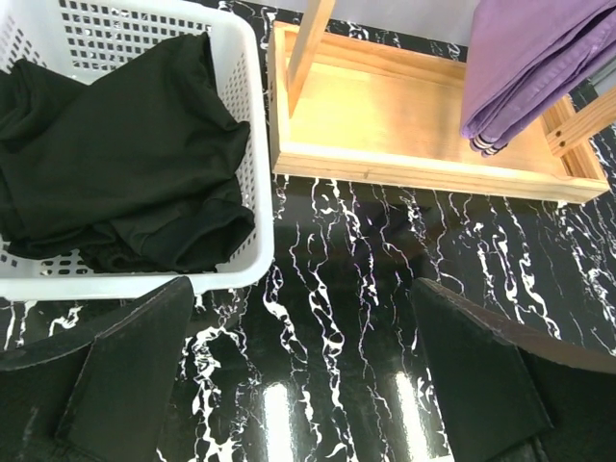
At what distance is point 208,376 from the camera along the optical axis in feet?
1.253

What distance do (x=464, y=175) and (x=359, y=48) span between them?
26.4cm

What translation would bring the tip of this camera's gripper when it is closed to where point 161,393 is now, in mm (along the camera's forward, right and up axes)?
(-34, -44, -30)

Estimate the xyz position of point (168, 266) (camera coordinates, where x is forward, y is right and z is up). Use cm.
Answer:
(31.1, -11.7, -2.6)

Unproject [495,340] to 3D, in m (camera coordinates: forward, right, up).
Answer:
(0.085, 0.042, -0.024)

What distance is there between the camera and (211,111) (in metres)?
0.397

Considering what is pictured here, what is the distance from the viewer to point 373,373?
0.433m

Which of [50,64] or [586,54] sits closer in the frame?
[586,54]

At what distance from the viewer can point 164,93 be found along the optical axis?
0.387 metres

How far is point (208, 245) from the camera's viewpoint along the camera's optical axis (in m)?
0.341

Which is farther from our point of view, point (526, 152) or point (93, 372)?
point (526, 152)

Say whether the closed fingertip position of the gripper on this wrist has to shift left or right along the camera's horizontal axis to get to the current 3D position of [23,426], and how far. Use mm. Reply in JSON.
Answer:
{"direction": "left", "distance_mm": 45}

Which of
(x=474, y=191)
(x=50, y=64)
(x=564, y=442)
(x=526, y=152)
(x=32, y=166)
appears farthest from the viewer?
(x=526, y=152)

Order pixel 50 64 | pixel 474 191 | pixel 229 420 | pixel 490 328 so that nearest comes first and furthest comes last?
1. pixel 490 328
2. pixel 229 420
3. pixel 50 64
4. pixel 474 191

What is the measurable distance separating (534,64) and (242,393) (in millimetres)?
481

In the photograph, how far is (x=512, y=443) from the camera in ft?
0.257

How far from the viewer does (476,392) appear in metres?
0.094

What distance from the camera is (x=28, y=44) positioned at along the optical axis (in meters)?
0.405

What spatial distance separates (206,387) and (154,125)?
0.894ft

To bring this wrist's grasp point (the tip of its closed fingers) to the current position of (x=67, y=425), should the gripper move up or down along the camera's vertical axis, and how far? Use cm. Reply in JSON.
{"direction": "down", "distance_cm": 1.7}

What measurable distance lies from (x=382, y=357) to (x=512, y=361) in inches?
15.25

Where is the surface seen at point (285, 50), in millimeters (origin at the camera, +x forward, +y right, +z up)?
(572, -37, 282)

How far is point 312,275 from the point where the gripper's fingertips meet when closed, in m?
0.313

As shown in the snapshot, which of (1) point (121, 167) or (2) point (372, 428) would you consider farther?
(2) point (372, 428)

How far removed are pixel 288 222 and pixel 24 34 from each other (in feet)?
1.158

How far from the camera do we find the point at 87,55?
455mm

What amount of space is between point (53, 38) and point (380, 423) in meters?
0.574
